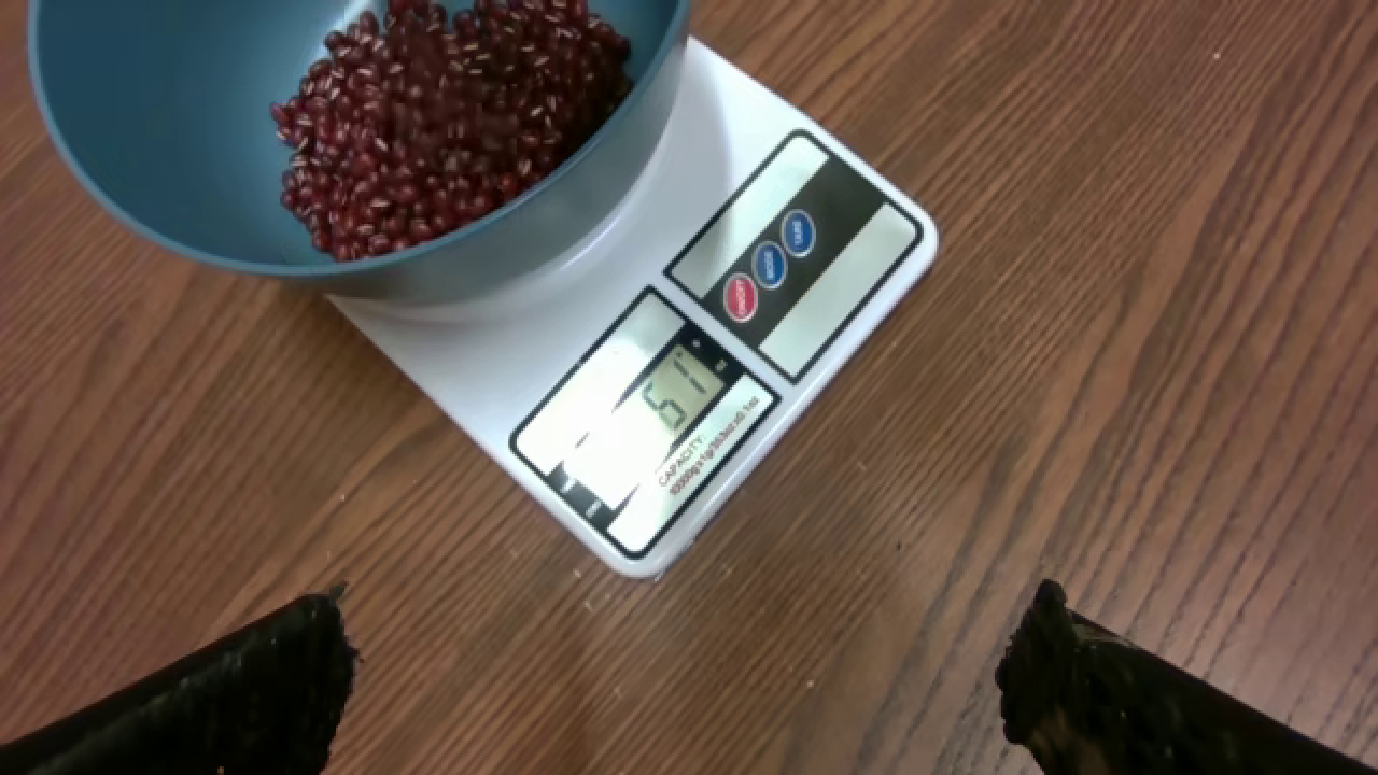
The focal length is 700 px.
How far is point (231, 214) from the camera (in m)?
0.196
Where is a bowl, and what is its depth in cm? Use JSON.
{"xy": [160, 74], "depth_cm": 19.7}
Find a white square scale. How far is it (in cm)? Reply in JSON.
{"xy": [629, 373], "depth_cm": 22.1}
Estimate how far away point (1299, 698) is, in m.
0.199
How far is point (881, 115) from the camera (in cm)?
25.5
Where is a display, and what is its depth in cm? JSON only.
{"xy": [619, 453], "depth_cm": 21.7}
